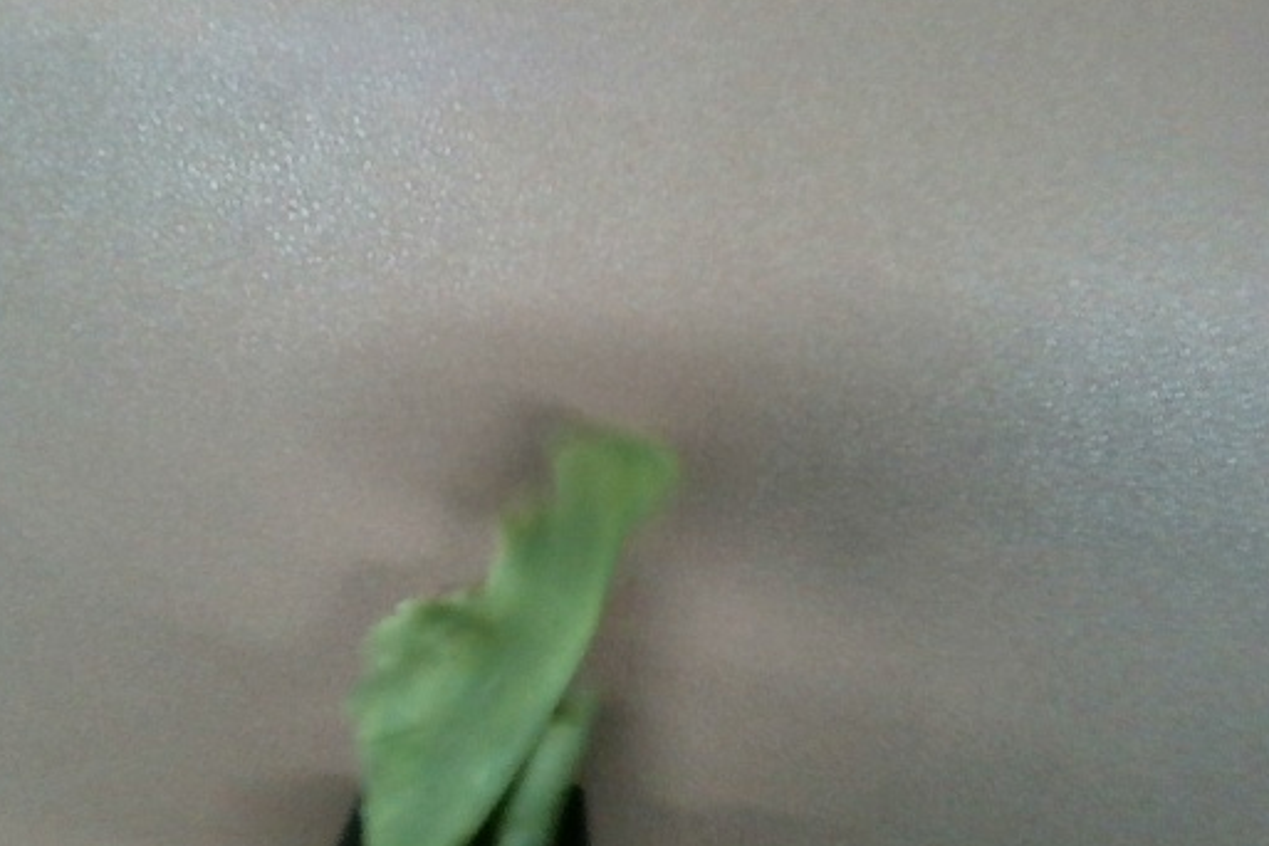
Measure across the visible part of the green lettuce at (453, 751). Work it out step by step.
Actual size ≈ 3.1 cm
Endpoints: (355, 725), (570, 783)
Size in the image = √((570 - 355)² + (783 - 725)²) = 223 px
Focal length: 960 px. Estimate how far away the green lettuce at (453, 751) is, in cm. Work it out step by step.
Depth = focal length · actual size / size in the image = 960 · 3.1 / 223 = 13.3 cm
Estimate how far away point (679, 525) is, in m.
0.145
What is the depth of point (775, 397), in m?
0.140
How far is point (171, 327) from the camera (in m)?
0.145
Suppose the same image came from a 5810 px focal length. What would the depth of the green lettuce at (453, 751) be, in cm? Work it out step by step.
Depth = focal length · actual size / size in the image = 5810 · 3.1 / 223 = 80.8 cm
